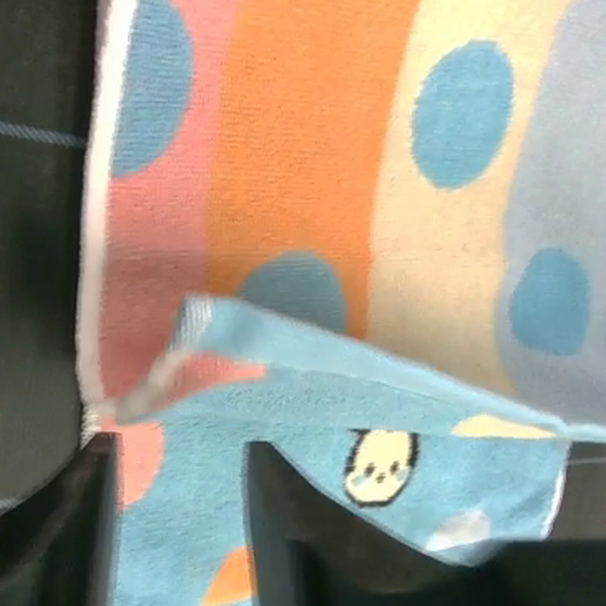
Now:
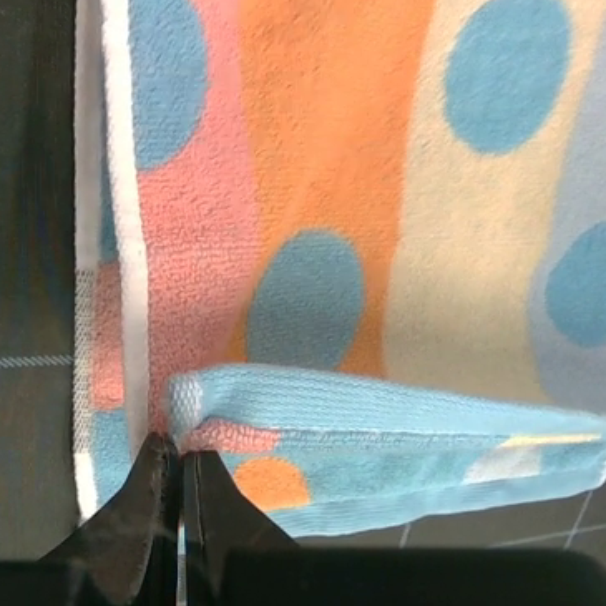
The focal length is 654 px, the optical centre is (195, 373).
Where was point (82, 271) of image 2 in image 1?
[89, 421]
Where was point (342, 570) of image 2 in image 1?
on the gripper
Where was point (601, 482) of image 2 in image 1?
hidden
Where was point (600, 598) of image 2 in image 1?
on the gripper
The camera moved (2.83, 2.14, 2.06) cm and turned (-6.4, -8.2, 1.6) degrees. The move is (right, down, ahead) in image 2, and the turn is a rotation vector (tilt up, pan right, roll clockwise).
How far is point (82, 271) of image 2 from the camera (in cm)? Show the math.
Same point in image 1: (89, 421)
Lens distortion: small
With the camera's turn undone = (89, 421) rotated by (6.4, 8.2, -1.6) degrees = (184, 349)
Disparity in x = 184 - 82 = 102 px
Pixels from centre = 184 - 195 = -11 px
Depth = (focal length · move right - pixels from centre · move ahead) / disparity = (654 · 2.83 - (-11) · 2.06) / 102 = (1850.82 - (-22.66)) / 102 = 1873.48 / 102 = 18.4 cm
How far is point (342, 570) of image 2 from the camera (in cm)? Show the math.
Same point in image 1: it moves with the camera, so can't triangulate
Depth ≈ 3.4 cm
